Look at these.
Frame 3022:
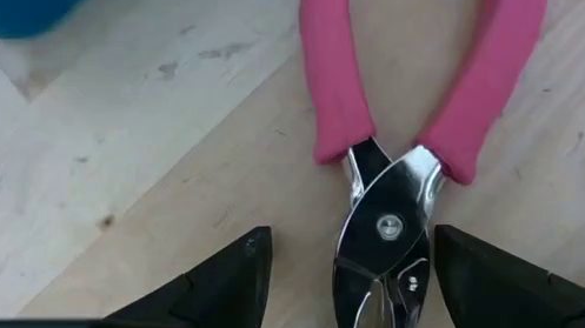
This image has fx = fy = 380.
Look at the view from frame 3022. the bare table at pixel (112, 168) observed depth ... 4.9in
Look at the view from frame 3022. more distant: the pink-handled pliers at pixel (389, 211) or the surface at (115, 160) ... the surface at (115, 160)
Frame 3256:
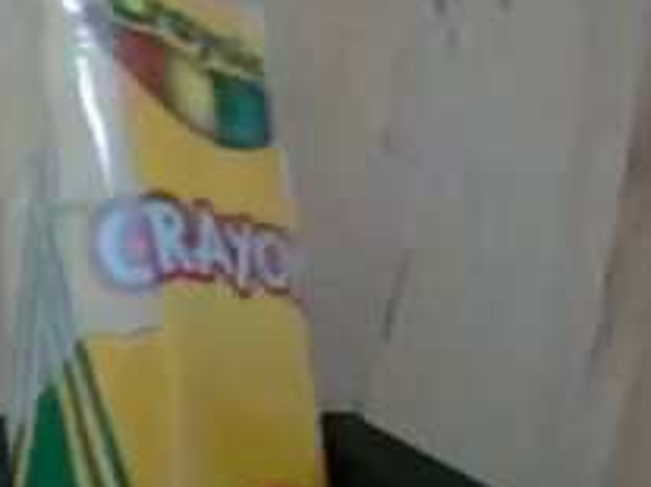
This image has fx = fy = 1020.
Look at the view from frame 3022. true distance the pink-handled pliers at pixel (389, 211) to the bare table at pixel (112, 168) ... 3.4in
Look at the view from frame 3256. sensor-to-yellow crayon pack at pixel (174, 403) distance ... 3.2in
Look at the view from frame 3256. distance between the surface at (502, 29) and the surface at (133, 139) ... 2.2in
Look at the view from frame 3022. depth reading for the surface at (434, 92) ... 4.4in
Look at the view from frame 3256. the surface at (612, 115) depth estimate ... 5.1in
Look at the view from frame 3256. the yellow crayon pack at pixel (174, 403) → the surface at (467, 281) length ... 1.9in
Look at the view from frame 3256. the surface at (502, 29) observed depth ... 5.1in
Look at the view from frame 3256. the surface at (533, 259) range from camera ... 4.8in
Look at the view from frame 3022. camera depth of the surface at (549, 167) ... 4.2in
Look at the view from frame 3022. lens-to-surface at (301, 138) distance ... 4.6in
